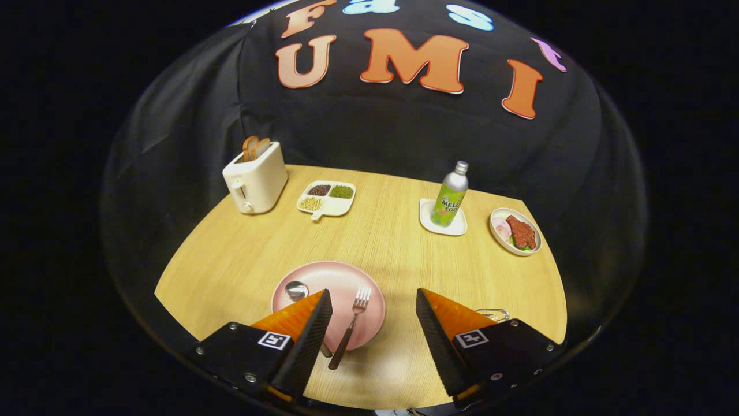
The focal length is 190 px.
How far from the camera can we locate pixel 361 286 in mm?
332

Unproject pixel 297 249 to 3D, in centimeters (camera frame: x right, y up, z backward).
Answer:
(-17.5, -8.9, -39.9)

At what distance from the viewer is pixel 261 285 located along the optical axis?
315 mm

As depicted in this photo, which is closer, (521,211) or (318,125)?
(521,211)

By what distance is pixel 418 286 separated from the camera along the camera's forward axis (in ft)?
1.128

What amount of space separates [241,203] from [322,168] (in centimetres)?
36.0

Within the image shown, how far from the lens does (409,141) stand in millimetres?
657

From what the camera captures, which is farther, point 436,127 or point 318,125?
point 318,125

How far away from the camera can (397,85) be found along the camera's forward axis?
1.638ft

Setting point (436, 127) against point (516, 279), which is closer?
point (516, 279)

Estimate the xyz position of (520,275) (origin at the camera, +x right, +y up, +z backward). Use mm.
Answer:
(361, -169, -343)

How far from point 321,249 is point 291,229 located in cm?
11.2

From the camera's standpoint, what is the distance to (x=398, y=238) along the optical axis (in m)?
0.441

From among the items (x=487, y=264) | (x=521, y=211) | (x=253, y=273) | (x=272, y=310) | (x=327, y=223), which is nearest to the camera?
(x=272, y=310)

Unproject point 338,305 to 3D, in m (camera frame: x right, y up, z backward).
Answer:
(-0.066, -0.184, -0.300)

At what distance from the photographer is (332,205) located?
1.676ft

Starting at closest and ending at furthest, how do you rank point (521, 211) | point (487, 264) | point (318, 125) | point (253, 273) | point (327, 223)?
point (253, 273) < point (487, 264) < point (327, 223) < point (521, 211) < point (318, 125)

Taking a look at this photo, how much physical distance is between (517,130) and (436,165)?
388 millimetres

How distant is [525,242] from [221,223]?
888mm

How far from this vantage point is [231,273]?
322 mm

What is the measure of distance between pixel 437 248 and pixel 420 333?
22.6 cm

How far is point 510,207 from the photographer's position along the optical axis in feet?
1.847

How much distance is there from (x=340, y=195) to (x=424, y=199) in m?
0.252
